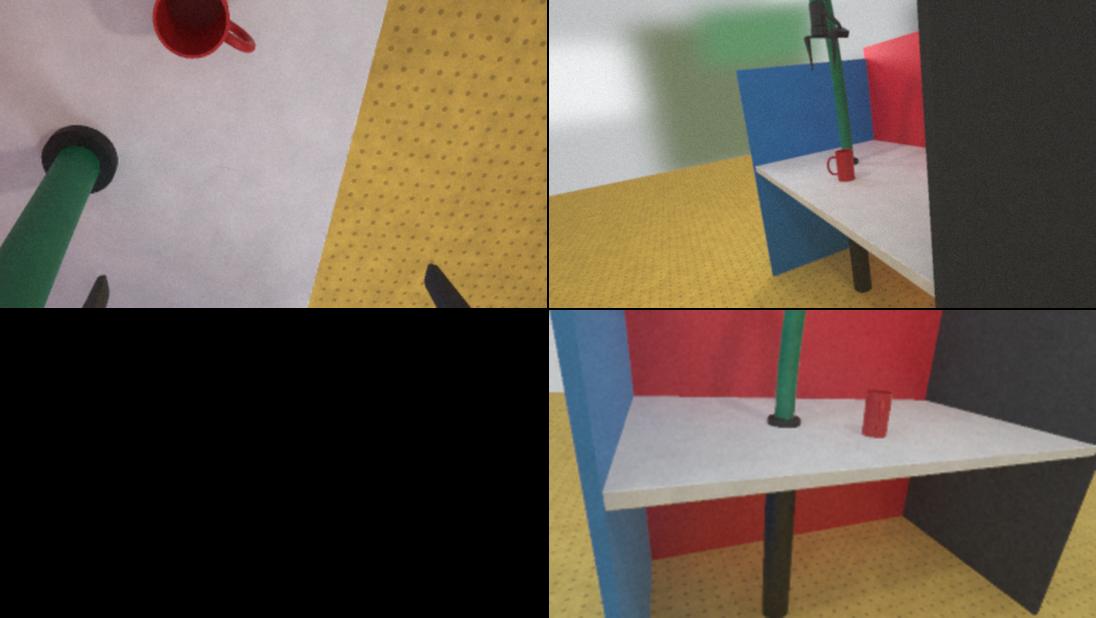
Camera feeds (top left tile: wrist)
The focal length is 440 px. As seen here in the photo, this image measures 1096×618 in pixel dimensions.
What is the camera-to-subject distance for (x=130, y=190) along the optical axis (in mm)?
576

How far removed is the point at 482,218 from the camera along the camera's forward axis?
4.944ft

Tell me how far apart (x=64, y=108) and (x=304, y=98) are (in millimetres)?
288

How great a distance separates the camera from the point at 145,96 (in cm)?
52.0

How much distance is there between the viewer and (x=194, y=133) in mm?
550

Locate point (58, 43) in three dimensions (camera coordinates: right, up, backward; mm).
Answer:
(-239, 122, -480)

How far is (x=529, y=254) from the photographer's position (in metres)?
1.608

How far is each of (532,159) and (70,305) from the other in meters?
1.353

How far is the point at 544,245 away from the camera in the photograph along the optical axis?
62.79 inches

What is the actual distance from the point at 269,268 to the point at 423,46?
0.808m

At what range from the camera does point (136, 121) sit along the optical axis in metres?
0.533

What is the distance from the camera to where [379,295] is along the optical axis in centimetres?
162.3

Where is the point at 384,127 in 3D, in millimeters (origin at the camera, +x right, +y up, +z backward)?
(314, 75, -1307)

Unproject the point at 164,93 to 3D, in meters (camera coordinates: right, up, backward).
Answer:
(-0.130, 0.072, -0.522)

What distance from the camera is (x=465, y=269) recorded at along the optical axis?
160.9 cm
